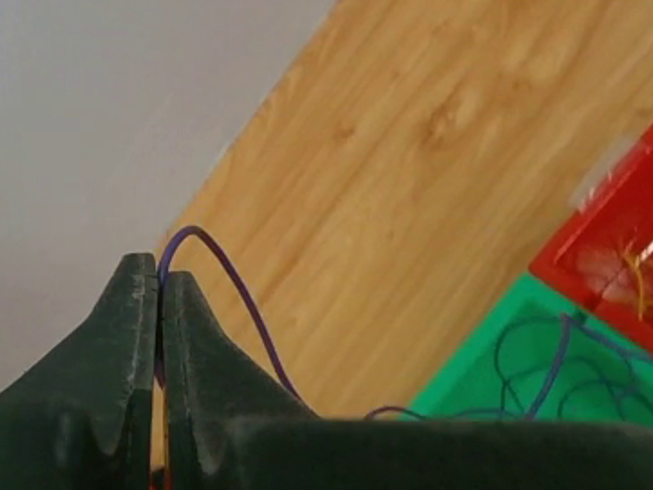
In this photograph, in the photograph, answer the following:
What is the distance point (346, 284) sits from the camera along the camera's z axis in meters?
0.56

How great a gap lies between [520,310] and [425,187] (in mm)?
157

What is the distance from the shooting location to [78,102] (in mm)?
520

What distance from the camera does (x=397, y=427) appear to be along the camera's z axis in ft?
0.12

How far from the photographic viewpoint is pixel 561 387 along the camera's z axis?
1.501 ft

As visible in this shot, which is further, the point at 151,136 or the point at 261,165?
the point at 261,165

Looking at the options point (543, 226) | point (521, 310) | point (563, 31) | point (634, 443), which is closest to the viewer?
point (634, 443)

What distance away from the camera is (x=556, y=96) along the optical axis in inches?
21.22

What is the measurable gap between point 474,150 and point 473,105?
0.115ft

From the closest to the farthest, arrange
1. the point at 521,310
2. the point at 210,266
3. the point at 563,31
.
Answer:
the point at 521,310 < the point at 563,31 < the point at 210,266

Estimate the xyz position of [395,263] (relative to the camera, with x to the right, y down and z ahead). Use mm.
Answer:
(43, 11, 545)

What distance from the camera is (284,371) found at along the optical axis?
549mm

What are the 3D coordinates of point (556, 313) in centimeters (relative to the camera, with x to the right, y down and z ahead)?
(10.7, 3.2, 41.0)

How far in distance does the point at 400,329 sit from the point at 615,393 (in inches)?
5.40

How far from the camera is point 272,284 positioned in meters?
0.58

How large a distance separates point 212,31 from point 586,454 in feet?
1.88

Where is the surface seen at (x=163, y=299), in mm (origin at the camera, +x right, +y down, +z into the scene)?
(-26, 9, 121)

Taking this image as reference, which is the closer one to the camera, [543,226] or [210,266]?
[543,226]

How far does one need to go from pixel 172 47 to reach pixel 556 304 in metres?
0.32

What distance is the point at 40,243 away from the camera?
0.56m

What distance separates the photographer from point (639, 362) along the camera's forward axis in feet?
1.27

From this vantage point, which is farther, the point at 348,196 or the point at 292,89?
the point at 292,89

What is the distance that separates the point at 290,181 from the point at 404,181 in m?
0.09
